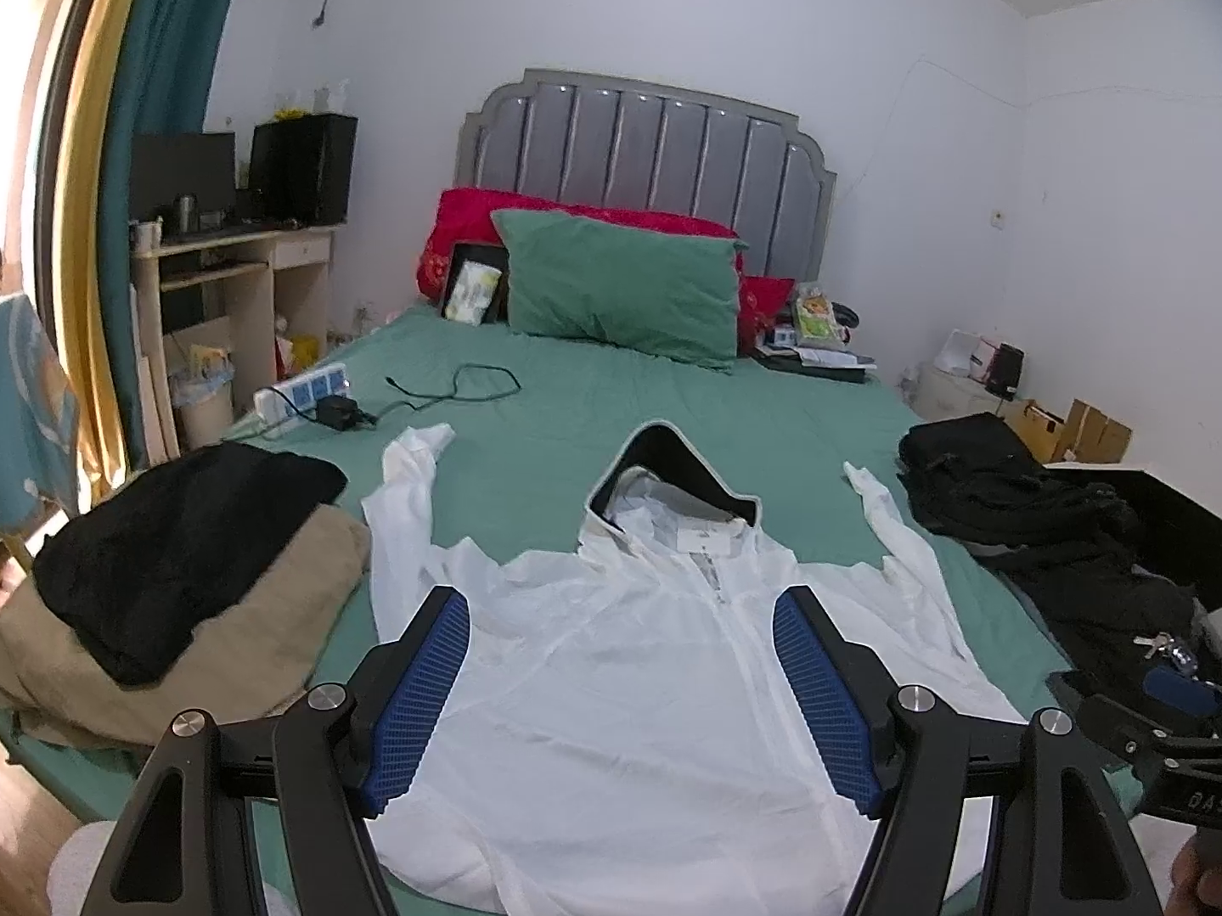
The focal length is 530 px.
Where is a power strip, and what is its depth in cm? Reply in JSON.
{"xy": [309, 386], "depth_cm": 68.5}
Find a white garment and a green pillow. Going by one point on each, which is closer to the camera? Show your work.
White garment: pixel (620, 773), depth ≈ 30.2 cm
Green pillow: pixel (582, 279), depth ≈ 126.1 cm
Depths: 30.2 < 126.1
Closer: white garment
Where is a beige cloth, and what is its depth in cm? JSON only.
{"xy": [247, 662], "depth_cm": 26.7}
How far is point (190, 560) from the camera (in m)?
0.30
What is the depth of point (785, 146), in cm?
162.0
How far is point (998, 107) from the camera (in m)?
1.52
